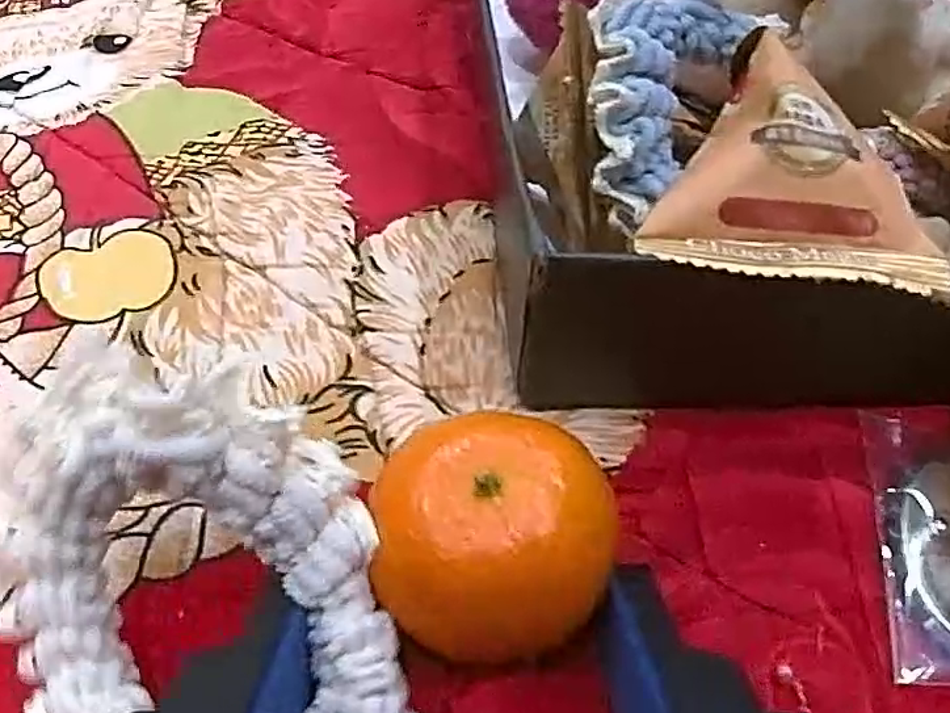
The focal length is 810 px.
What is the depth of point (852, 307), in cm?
13.5
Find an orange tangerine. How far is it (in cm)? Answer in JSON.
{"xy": [492, 535], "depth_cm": 10.7}
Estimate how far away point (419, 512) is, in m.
0.110
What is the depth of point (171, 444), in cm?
10.1
